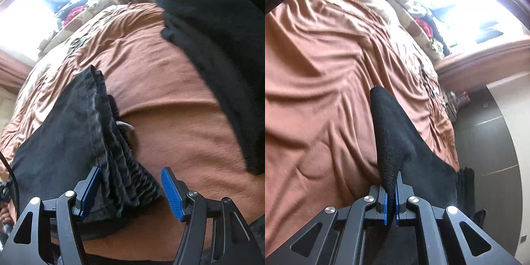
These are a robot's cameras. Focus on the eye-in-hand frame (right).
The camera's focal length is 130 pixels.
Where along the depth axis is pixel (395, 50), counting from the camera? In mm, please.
483 mm
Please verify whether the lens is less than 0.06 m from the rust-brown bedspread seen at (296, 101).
no
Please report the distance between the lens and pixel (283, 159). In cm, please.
9.8 cm
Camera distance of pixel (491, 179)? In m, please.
1.127 m
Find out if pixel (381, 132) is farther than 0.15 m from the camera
no
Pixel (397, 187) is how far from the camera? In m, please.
0.089 m
